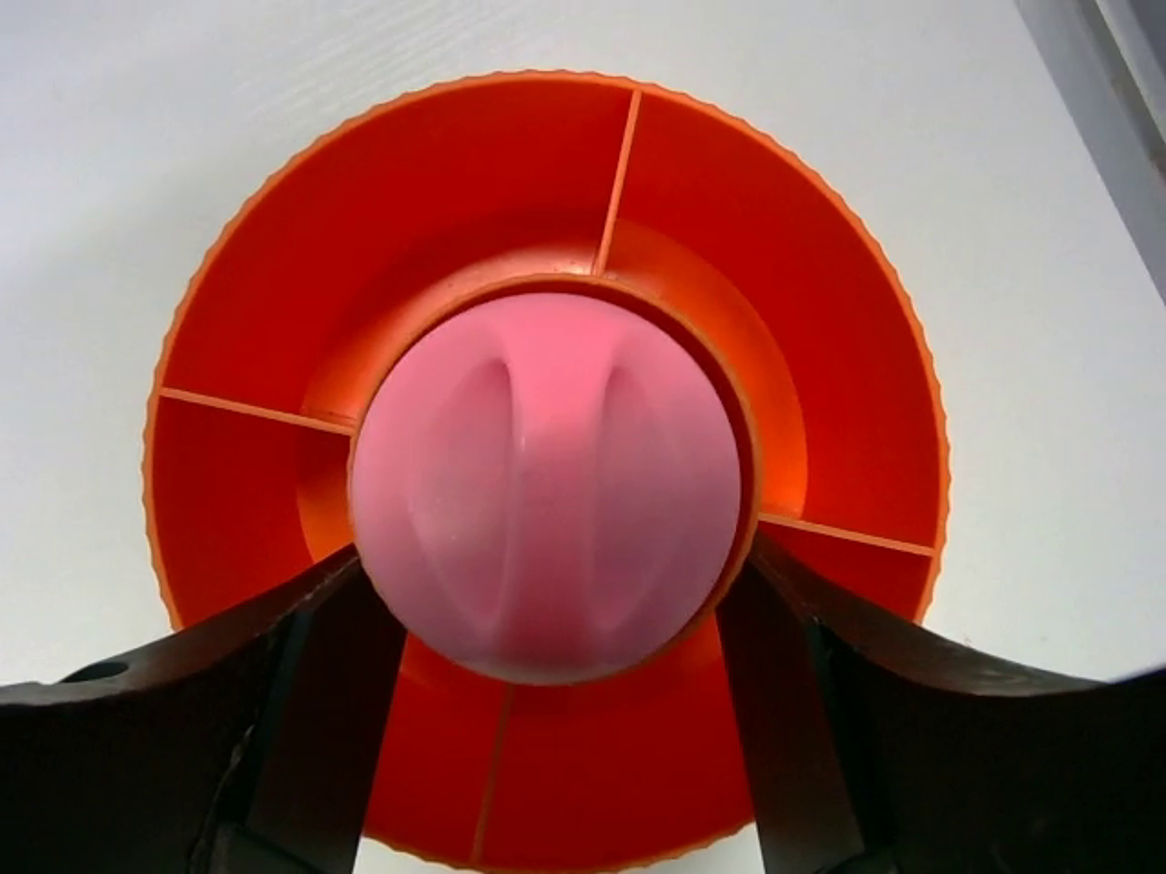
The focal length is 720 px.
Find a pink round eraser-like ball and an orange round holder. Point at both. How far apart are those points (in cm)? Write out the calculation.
Pink round eraser-like ball: pixel (547, 483), depth ≈ 8.6 cm
Orange round holder: pixel (237, 328), depth ≈ 14.3 cm
Gap in the image plane ≈ 7.1 cm
Depth gap = 14.3 - 8.6 = 5.7 cm
Total distance = √(gap in the image plane² + depth gap²) = √(7.1² + 5.7²) = 9.1 cm
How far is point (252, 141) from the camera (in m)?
0.219
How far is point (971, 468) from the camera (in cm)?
23.1
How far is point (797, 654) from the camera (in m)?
0.091
